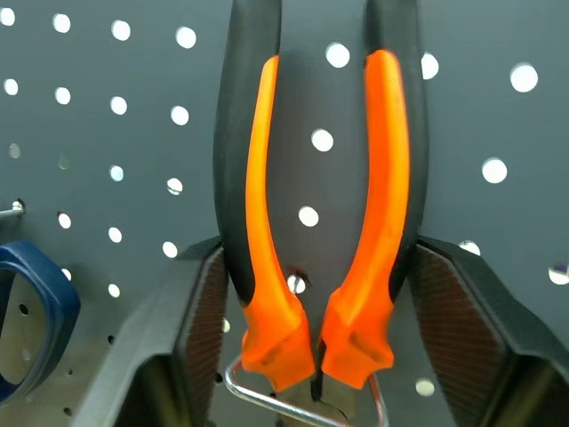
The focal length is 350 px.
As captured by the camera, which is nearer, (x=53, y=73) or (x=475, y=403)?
(x=475, y=403)

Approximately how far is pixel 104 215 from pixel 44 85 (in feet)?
0.171

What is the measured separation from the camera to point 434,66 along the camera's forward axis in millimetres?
91

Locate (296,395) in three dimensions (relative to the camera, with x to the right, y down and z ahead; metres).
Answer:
(0.005, 0.057, 0.107)

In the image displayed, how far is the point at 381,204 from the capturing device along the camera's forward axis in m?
0.083

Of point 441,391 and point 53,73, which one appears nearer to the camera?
point 441,391

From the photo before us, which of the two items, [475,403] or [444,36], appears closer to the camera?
[475,403]

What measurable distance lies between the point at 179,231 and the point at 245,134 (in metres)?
0.056

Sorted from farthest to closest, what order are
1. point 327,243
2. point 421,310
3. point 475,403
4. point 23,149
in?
point 23,149 > point 327,243 > point 421,310 > point 475,403

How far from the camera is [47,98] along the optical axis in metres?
0.127

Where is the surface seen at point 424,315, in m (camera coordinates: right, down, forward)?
(0.035, 0.025, 0.085)

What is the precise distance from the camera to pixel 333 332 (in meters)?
0.088

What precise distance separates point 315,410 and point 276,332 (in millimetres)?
40

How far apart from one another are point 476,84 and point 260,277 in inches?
2.95

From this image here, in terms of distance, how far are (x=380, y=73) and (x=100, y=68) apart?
9.4cm

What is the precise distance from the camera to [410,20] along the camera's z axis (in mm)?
81

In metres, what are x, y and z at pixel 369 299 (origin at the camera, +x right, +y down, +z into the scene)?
(0.021, 0.021, 0.083)

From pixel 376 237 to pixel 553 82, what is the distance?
6.0 cm

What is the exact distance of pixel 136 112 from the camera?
0.117m

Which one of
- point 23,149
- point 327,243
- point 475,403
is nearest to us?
point 475,403

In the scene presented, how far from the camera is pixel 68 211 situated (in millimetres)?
134

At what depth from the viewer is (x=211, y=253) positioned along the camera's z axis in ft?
0.270

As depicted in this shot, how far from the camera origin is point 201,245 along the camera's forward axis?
8.6 cm
